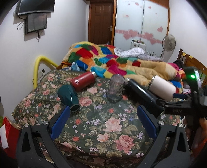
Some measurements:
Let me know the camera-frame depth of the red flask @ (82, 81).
33.7 centimeters.

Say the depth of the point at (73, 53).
73.5 centimeters.

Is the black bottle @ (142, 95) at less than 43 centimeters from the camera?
Yes.

